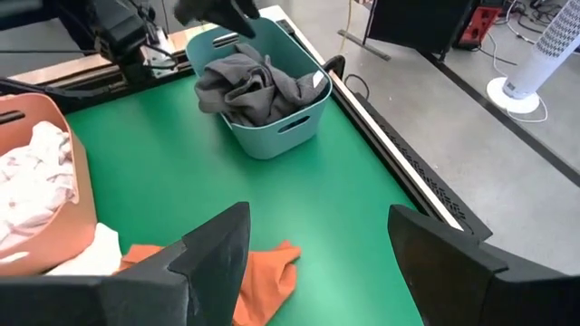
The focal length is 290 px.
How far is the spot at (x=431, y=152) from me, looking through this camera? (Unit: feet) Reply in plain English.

5.4 ft or so.

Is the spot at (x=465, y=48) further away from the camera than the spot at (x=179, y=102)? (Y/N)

Y

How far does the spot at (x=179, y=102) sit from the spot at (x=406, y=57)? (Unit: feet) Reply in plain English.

Looks like 6.2 ft.

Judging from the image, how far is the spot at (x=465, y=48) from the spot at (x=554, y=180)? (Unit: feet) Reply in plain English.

Best guess: 3.8 ft.

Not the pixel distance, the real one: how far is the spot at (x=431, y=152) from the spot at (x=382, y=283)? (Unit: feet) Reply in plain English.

That's roughly 4.5 ft.

